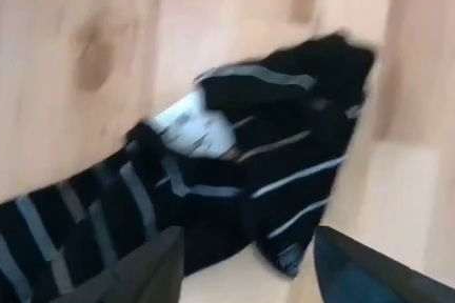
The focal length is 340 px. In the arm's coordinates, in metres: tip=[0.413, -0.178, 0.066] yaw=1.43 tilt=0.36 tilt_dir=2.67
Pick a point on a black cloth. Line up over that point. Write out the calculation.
Black cloth: pixel (27, 249)
Where the gripper would land: (228, 222)
Gap right in the picture ≈ -0.097 m
Gap up in the picture ≈ -0.013 m
Picture right, in the arm's axes = (cos(yaw), sin(yaw)) = (cos(1.43), sin(1.43)) = (0.140, 0.990)
Picture up, in the arm's axes = (-sin(yaw), cos(yaw)) = (-0.990, 0.140)
Move = gap right · picture right + gap up · picture up = -0.097 · (0.140, 0.990) + (-0.013) · (-0.990, 0.140) = (-0.001, -0.098) m
Target = tip + move = (0.413, -0.178) + (-0.001, -0.098) = (0.412, -0.276) m
Length of the move = √((-0.001)² + (-0.098)²) = 0.098 m
Lined up already (within 0.02 m)? 0.098 ≥ 0.02, so no
